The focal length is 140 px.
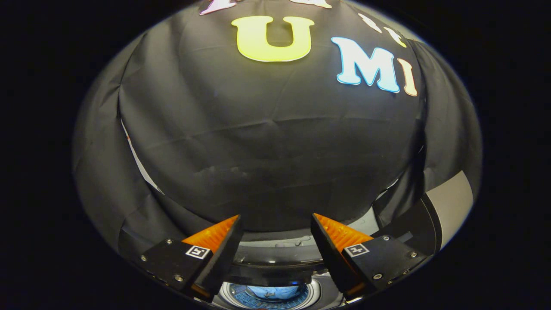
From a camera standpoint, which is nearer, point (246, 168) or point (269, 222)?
point (246, 168)

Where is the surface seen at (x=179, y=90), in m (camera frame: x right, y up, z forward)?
(-0.338, 0.275, 0.332)

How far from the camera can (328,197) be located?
0.74 metres

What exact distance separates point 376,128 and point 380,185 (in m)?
0.51

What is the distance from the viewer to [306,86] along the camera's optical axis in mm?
414

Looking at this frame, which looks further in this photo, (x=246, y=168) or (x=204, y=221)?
(x=204, y=221)

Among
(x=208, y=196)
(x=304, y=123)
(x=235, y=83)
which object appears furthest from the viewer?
(x=208, y=196)

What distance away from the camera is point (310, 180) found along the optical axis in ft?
2.12

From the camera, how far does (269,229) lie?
0.83 meters

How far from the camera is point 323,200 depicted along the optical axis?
2.447 feet

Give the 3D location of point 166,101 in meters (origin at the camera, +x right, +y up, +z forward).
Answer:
(-0.395, 0.241, 0.334)

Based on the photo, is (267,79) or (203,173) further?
(203,173)

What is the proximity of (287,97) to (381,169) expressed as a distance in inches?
28.10

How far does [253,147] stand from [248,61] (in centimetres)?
35.4

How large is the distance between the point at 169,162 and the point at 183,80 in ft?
1.22

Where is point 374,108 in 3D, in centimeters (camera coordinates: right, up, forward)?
(42.3, 26.6, 47.5)

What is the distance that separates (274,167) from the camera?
0.58 m

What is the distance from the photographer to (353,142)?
1.842 ft

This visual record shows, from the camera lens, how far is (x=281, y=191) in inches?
25.86

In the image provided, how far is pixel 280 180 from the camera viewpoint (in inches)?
24.40

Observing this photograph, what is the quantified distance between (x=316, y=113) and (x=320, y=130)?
8.1cm

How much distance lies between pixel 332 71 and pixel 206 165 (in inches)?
25.06

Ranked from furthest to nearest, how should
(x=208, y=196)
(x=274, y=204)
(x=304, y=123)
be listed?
(x=274, y=204) → (x=208, y=196) → (x=304, y=123)
